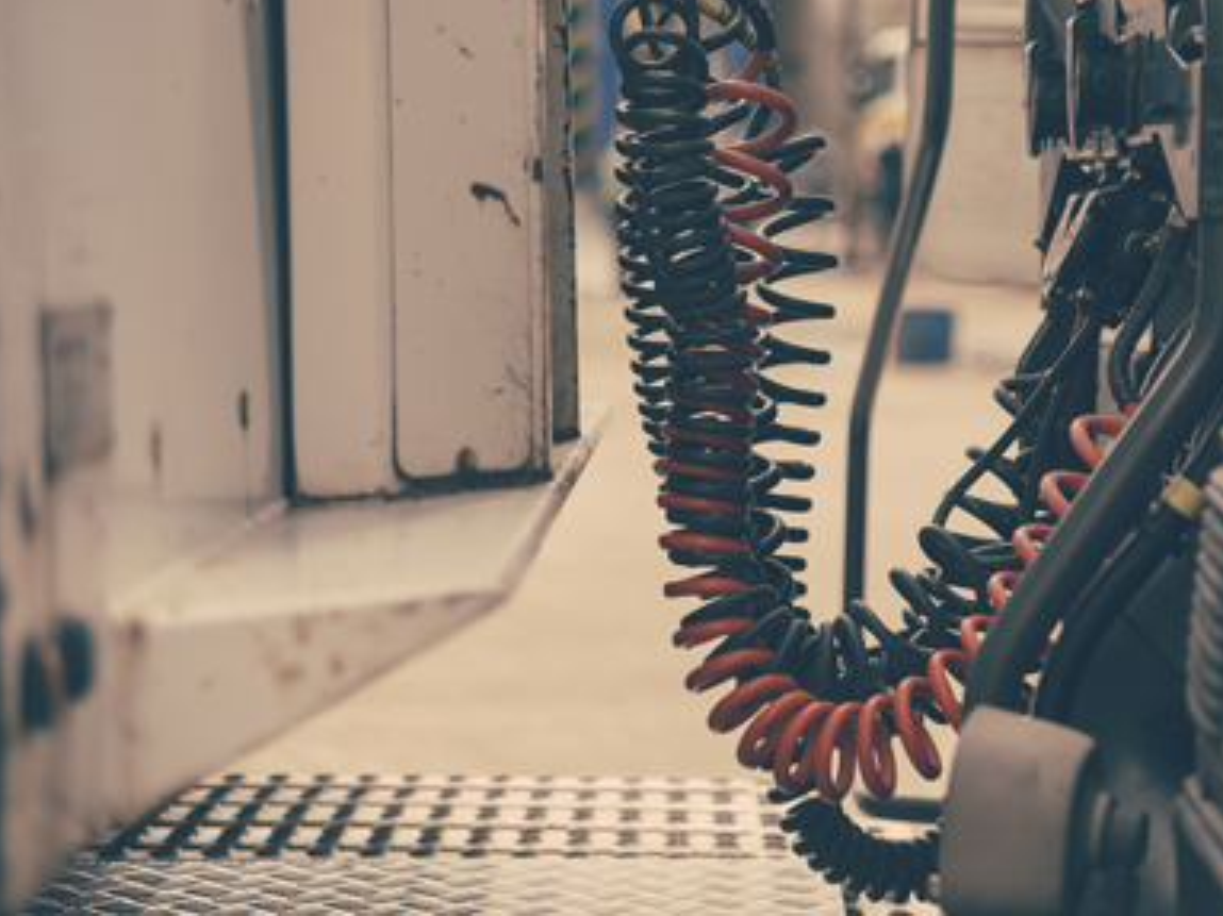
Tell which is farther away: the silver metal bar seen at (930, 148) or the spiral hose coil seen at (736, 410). the silver metal bar
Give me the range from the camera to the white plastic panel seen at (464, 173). around 1.29 m
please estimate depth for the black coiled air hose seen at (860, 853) around 1.42 m
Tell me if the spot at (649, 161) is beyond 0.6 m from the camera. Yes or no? yes
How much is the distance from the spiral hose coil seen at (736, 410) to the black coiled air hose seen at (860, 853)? around 0.29 m
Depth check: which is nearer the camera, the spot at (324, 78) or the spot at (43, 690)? the spot at (43, 690)
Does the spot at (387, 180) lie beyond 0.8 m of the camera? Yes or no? yes
